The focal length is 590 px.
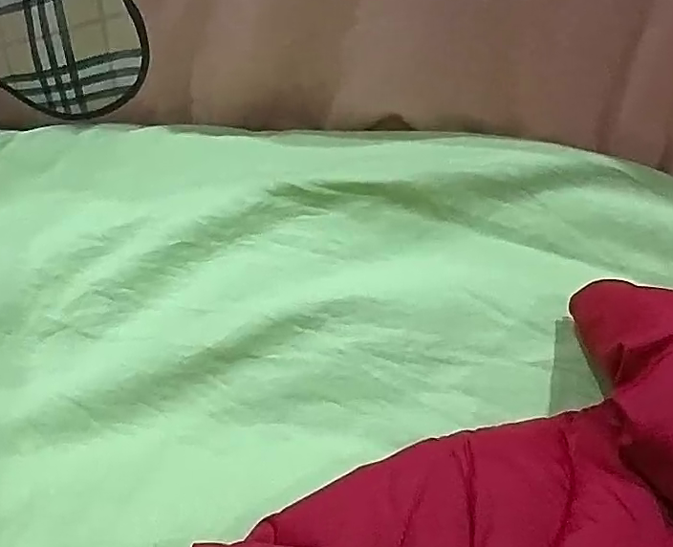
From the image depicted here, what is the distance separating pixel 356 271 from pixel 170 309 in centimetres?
8.3

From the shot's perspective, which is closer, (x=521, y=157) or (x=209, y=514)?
(x=209, y=514)

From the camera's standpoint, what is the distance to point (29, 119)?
1.230 ft

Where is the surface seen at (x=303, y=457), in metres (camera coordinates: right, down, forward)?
(-0.012, 0.066, 0.208)

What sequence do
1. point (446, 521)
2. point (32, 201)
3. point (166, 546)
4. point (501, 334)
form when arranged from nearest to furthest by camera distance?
point (446, 521), point (166, 546), point (501, 334), point (32, 201)

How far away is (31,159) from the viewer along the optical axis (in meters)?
0.337

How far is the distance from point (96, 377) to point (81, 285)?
0.054 meters

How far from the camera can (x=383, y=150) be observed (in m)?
0.297

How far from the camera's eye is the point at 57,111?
0.368 m

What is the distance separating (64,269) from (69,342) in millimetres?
45

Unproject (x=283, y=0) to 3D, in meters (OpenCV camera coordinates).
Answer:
(-0.027, -0.146, 0.291)

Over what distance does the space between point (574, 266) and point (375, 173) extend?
10.4 cm

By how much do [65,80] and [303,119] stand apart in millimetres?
164

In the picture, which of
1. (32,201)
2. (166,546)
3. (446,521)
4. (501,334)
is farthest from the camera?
(32,201)

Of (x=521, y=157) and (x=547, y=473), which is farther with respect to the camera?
(x=521, y=157)

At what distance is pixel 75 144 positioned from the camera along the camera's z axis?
0.341 m

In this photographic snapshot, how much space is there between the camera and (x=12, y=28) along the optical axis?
0.329m

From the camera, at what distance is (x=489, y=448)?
0.565ft

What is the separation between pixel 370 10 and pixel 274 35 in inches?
2.11

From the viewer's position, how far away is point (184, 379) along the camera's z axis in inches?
9.23

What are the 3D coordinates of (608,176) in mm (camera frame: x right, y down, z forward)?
(138, -56, 284)

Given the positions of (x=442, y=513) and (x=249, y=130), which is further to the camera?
(x=249, y=130)

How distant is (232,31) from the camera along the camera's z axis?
30.8 centimetres
